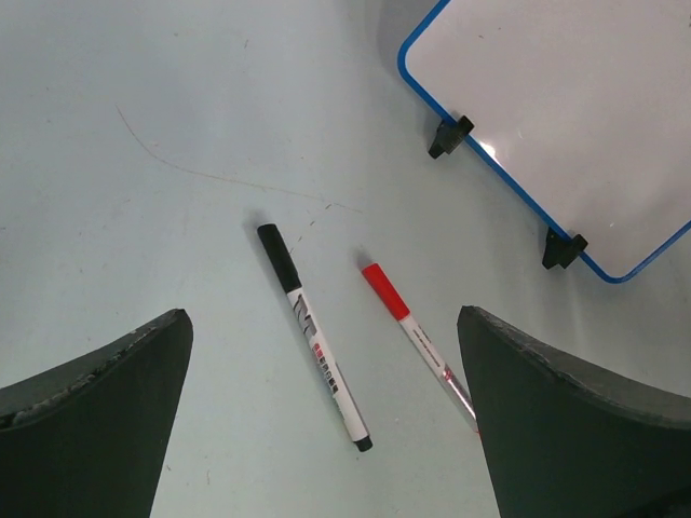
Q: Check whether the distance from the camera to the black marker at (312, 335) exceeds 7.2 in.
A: Yes.
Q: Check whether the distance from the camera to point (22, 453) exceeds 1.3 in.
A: Yes.
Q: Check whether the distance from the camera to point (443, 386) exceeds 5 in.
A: Yes.
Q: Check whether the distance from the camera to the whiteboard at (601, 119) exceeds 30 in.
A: No.
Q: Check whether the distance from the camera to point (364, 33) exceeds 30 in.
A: No.
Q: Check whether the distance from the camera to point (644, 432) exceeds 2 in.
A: Yes.
